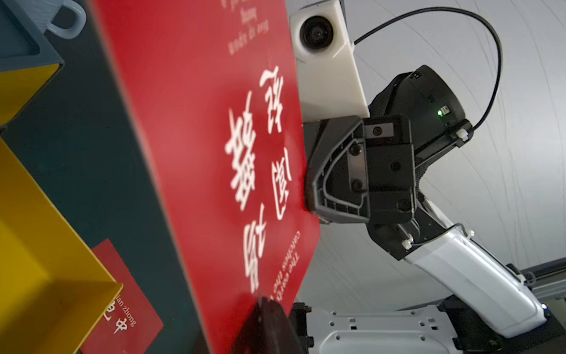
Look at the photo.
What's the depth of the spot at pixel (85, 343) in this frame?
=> 29.8 cm
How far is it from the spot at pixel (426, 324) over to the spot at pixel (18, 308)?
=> 48.6 cm
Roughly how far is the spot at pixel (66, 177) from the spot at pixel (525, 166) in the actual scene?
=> 91.7 cm
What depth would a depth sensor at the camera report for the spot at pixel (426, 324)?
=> 45.2 cm
